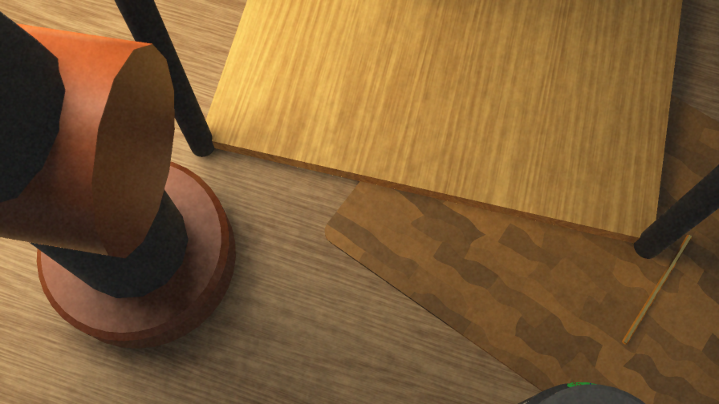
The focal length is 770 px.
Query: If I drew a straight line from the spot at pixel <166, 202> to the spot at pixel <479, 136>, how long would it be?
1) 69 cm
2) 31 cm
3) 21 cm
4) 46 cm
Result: 3) 21 cm
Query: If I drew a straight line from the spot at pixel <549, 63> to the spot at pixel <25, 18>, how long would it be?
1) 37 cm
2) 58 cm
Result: 1) 37 cm
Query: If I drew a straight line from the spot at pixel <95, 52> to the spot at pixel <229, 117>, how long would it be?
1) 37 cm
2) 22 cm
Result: 2) 22 cm
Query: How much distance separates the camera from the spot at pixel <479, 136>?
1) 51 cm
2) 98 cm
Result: 1) 51 cm
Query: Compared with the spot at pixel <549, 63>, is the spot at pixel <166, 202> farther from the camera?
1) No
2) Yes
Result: 1) No
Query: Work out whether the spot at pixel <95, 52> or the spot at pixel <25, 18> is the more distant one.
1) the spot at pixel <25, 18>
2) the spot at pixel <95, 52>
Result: 1) the spot at pixel <25, 18>
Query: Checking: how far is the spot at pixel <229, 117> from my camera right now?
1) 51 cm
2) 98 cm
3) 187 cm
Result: 1) 51 cm
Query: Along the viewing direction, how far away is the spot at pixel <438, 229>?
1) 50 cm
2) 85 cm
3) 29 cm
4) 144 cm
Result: 1) 50 cm
